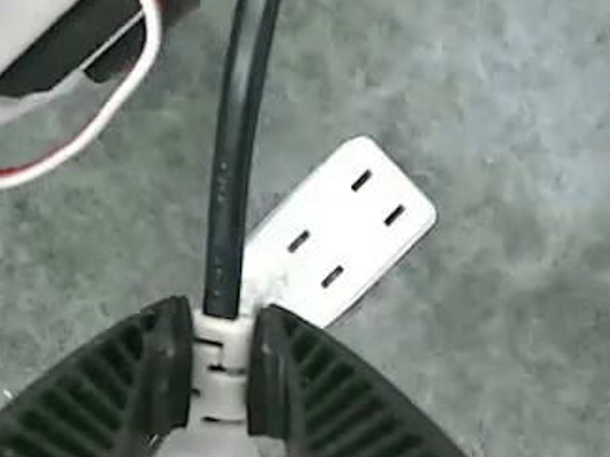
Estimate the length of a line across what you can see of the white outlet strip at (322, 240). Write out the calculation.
Physical size: about 3.0 cm
Edges: (285, 202), (369, 287)
Size in the image = sqrt((369 - 285)^2 + (287 - 202)^2) = 120 px
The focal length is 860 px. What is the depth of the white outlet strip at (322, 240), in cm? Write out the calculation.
Depth = focal length * physical size / size in the image = 860 * 3.0 / 120 = 21.5 cm
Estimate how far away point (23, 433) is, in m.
0.10
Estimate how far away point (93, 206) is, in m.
0.23
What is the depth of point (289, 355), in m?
0.12
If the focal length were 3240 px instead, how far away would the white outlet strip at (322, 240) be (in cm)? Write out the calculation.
Depth = focal length * physical size / size in the image = 3240 * 3.0 / 120 = 81.0 cm
